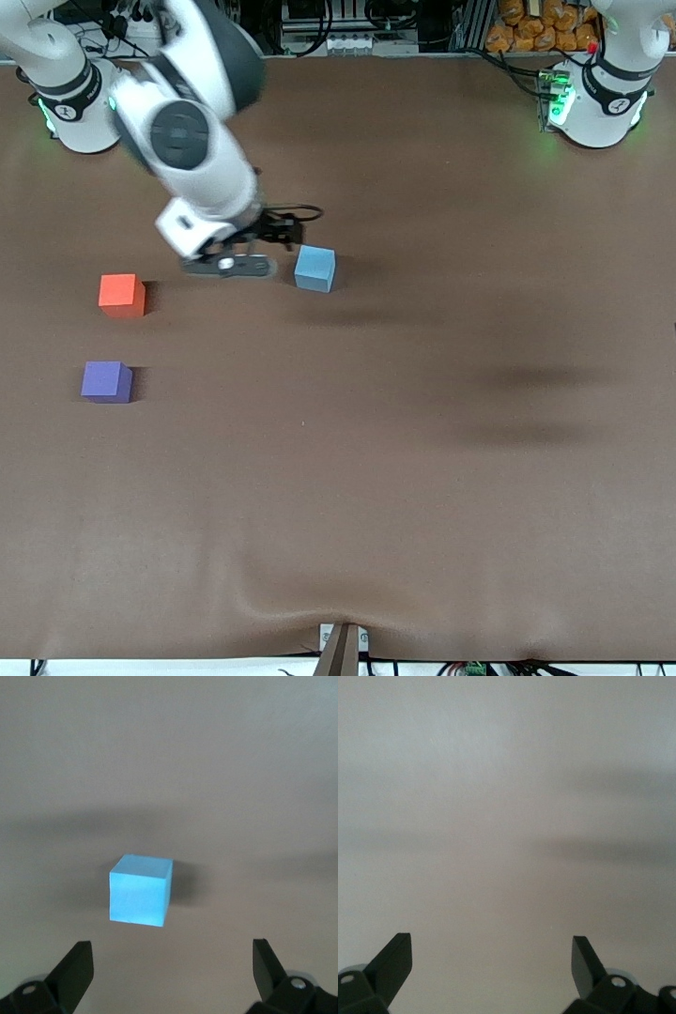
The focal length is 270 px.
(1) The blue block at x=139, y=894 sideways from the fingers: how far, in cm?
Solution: left by 4.1
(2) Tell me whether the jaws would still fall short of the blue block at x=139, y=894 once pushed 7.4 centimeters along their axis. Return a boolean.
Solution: True
